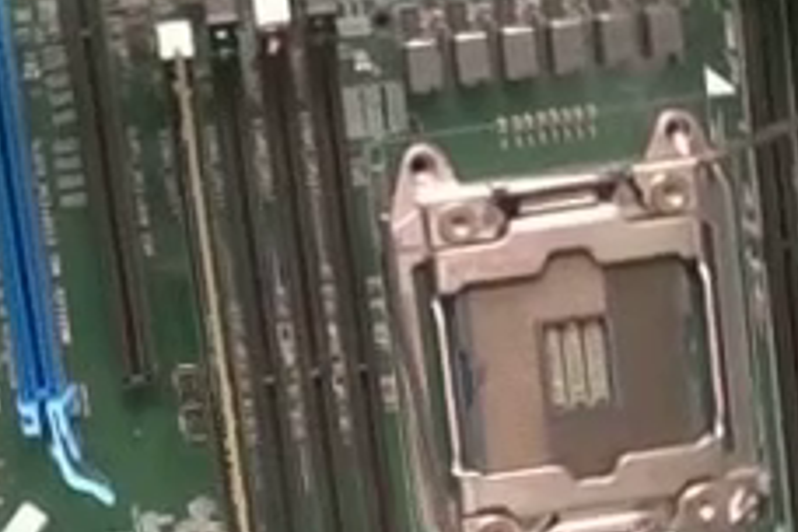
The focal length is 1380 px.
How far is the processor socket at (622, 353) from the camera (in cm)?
30.6
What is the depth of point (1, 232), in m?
0.291
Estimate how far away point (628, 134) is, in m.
0.301
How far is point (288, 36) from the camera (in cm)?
29.1
